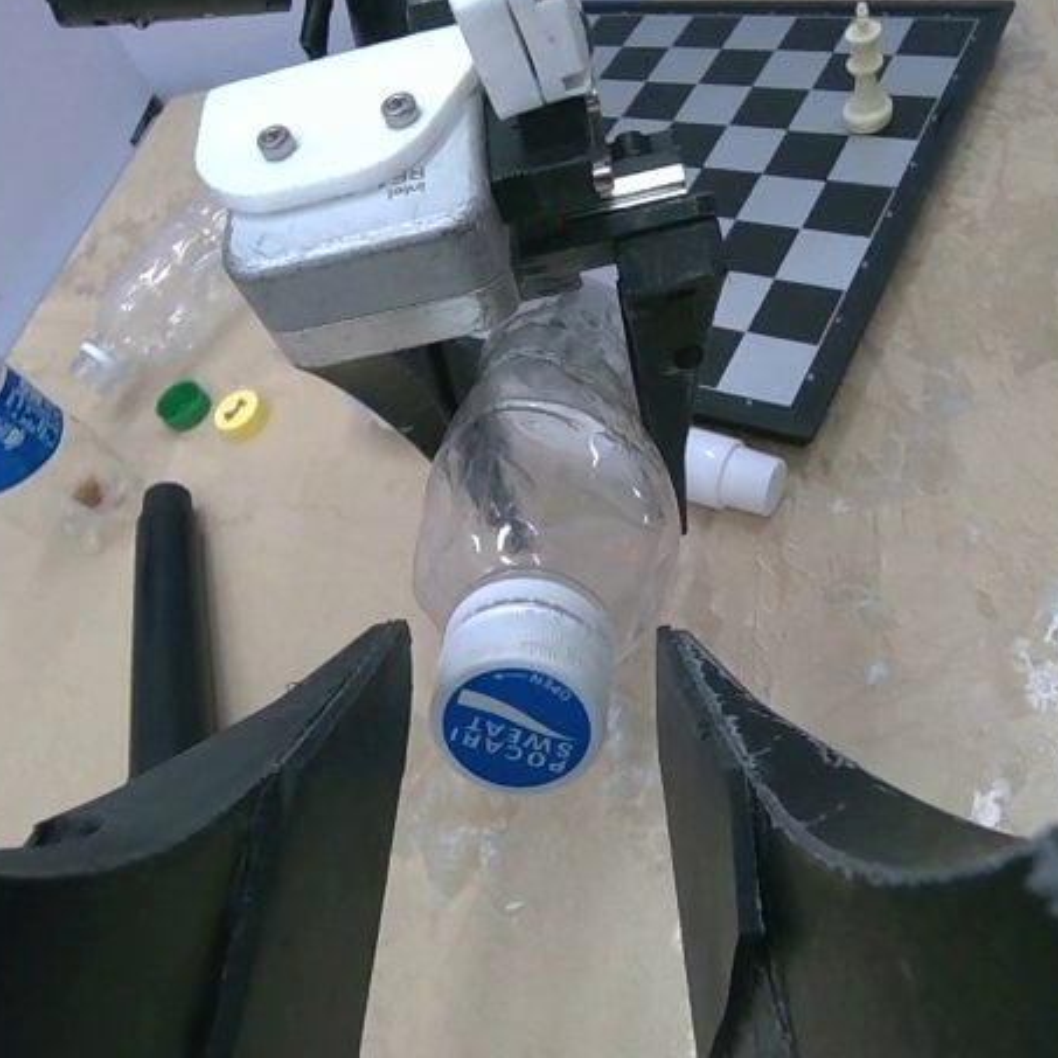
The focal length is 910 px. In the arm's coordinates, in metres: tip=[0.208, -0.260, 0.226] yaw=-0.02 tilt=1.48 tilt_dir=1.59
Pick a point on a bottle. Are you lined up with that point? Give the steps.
Bottle: at (547, 545)
Spot straight below the gripper: (529, 655)
Gap right in the picture: about -0.002 m
Gap up in the picture: about 0.027 m
Picture right, in the arm's axes = (cos(yaw), sin(yaw)) = (cos(-0.02), sin(-0.02)) = (1.000, -0.020)
Picture up, in the arm's axes = (-sin(yaw), cos(yaw)) = (0.020, 1.000)
Move = gap right * picture right + gap up * picture up = -0.002 * (1.000, -0.020) + 0.027 * (0.020, 1.000) = (-0.001, 0.027) m
Target = tip + move = (0.208, -0.260) + (-0.001, 0.027) = (0.207, -0.233) m
Distance to move = sqrt((-0.001)^2 + 0.027^2) = 0.027 m
Lined up (within 0.02 m)? 0.027 >= 0.02, so no
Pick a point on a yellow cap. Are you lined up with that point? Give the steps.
Yellow cap: at (241, 416)
Spot straight below the gripper: (529, 655)
Gap right in the picture: about -0.257 m
Gap up in the picture: about 0.281 m
Picture right, in the arm's axes = (cos(yaw), sin(yaw)) = (cos(-0.02), sin(-0.02)) = (1.000, -0.020)
Picture up, in the arm's axes = (-sin(yaw), cos(yaw)) = (0.020, 1.000)
Move = gap right * picture right + gap up * picture up = -0.257 * (1.000, -0.020) + 0.281 * (0.020, 1.000) = (-0.251, 0.286) m
Target = tip + move = (0.208, -0.260) + (-0.251, 0.286) = (-0.043, 0.026) m
Distance to move = sqrt((-0.251)^2 + 0.286^2) = 0.381 m
Lined up (within 0.02 m)? 0.381 >= 0.02, so no
